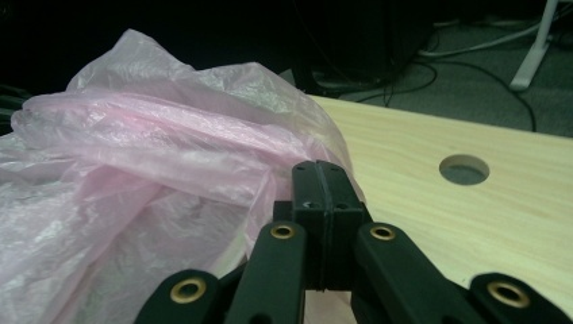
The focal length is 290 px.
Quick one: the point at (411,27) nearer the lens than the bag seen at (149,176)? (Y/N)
N
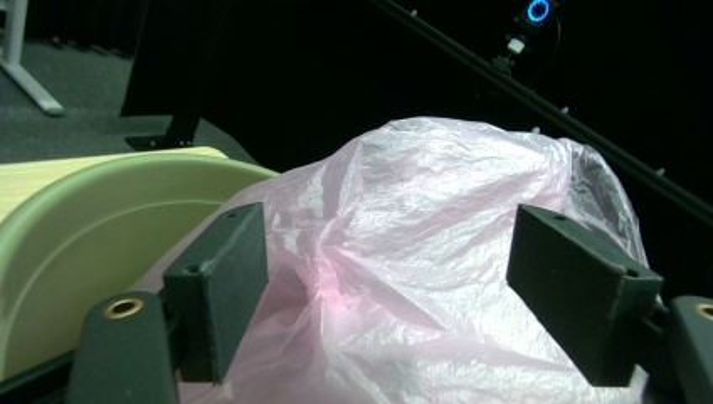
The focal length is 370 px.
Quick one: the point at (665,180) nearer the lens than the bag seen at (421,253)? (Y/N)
N
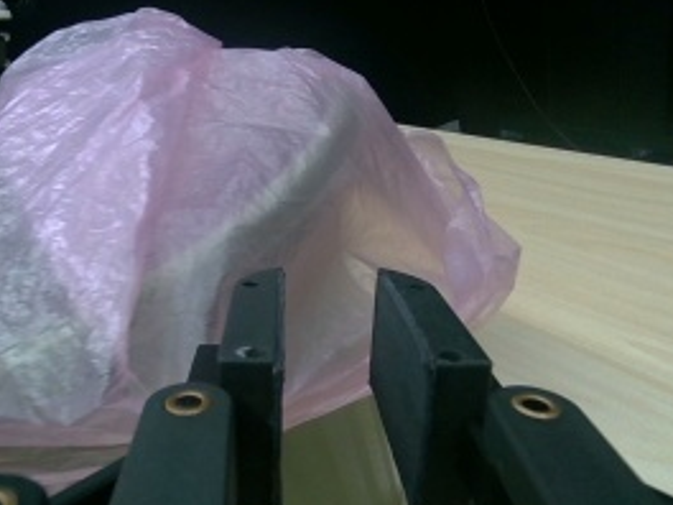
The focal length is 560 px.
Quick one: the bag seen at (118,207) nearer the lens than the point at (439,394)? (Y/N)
N
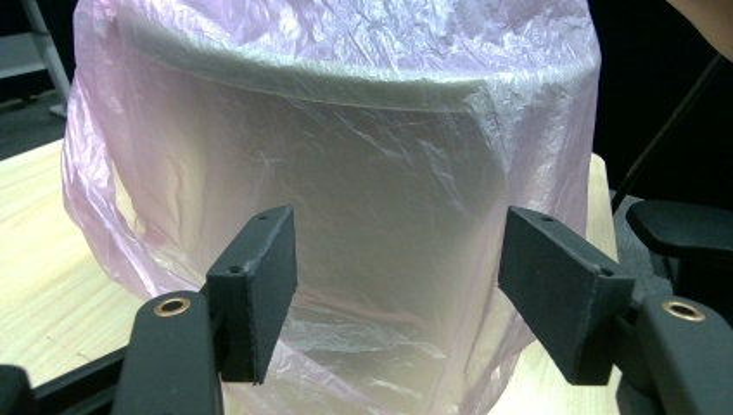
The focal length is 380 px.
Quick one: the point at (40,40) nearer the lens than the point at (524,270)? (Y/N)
N
